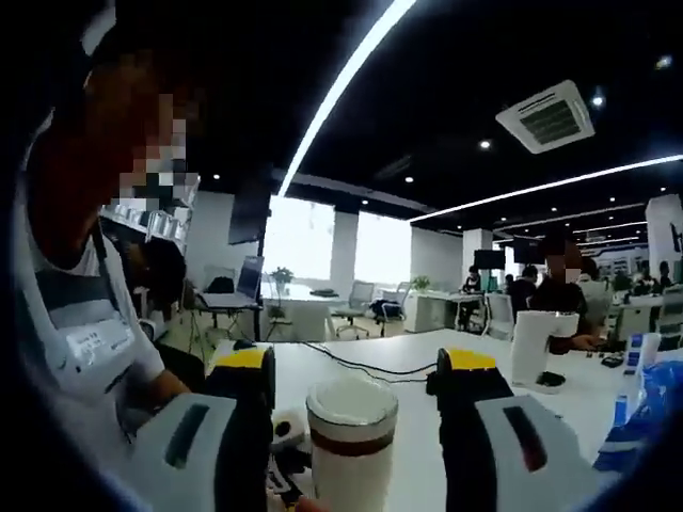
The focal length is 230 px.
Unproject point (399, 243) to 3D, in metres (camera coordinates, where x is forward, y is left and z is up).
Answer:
(5.990, -1.255, 0.122)

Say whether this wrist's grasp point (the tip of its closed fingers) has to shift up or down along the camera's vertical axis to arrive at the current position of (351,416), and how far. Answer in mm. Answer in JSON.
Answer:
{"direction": "down", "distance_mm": 40}

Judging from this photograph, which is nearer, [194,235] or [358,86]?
[358,86]

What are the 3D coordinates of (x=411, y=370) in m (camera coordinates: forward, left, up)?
(0.635, -0.189, -0.397)

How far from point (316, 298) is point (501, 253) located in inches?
131.97

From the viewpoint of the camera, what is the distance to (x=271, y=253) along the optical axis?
4.622 meters

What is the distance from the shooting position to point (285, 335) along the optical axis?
279.9cm

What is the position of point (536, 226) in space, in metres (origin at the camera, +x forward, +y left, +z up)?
(4.540, -4.906, 0.578)

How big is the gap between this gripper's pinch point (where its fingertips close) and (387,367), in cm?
64.5

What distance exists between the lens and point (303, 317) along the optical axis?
287.4 cm

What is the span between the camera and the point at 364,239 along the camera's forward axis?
569.3 cm

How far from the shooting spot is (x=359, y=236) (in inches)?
222.70

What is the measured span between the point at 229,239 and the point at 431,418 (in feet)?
4.693

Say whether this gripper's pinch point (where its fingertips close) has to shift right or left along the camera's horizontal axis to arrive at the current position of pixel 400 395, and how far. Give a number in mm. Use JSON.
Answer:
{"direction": "right", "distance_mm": 108}

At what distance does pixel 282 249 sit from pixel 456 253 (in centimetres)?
477.0

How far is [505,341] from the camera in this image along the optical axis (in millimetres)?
852

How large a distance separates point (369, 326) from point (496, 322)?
7.843 feet

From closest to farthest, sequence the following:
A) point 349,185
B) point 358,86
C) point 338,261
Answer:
point 358,86, point 349,185, point 338,261

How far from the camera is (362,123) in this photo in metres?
2.708

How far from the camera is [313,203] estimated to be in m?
5.284

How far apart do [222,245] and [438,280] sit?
5378 millimetres

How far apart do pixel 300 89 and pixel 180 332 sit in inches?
134.33

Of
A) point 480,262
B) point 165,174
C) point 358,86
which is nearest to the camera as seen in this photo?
point 165,174

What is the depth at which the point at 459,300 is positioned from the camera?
347.5 cm

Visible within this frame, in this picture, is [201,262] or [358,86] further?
[201,262]

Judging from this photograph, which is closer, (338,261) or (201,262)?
(201,262)

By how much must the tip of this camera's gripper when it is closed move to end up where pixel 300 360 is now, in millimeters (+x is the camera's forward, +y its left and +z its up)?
(552, 190, -323)
